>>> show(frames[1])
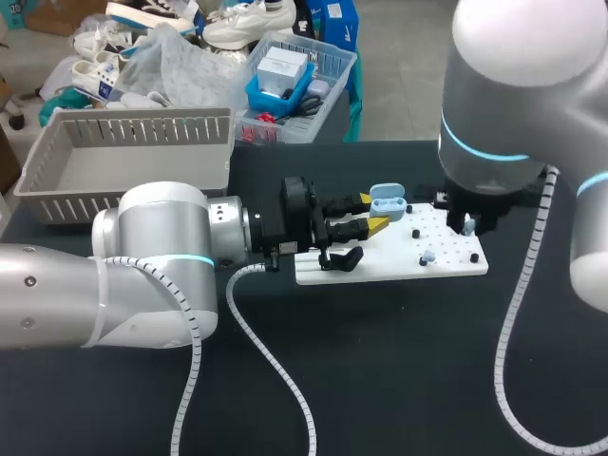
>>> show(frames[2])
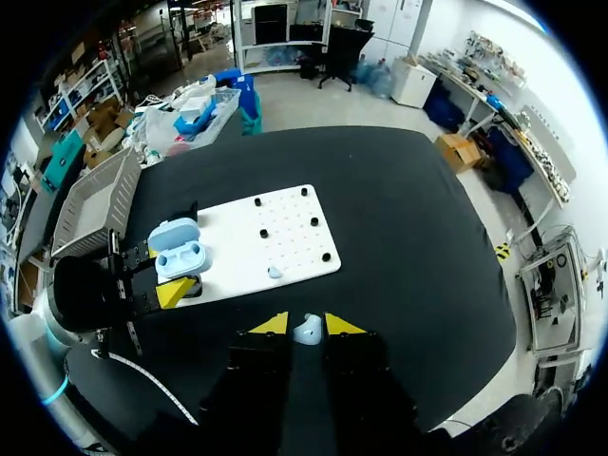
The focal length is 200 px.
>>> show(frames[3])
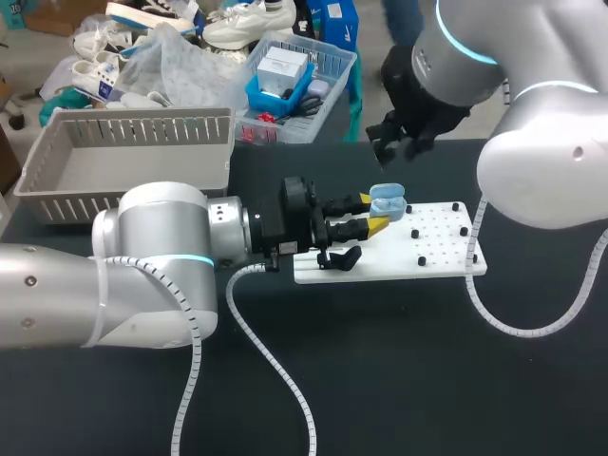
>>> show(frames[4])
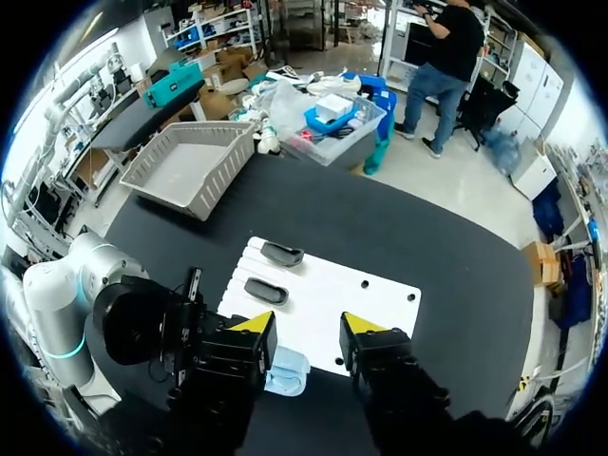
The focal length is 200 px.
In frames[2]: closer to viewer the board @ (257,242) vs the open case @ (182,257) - The open case.
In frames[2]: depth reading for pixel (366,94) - 2055 mm.
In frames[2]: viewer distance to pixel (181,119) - 564 mm.
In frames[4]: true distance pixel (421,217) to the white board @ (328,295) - 241 mm.
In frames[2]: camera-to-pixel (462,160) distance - 1375 mm.
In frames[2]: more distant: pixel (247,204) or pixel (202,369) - Pixel (247,204).
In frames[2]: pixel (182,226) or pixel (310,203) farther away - Pixel (310,203).
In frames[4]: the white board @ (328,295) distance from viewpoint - 288 mm.
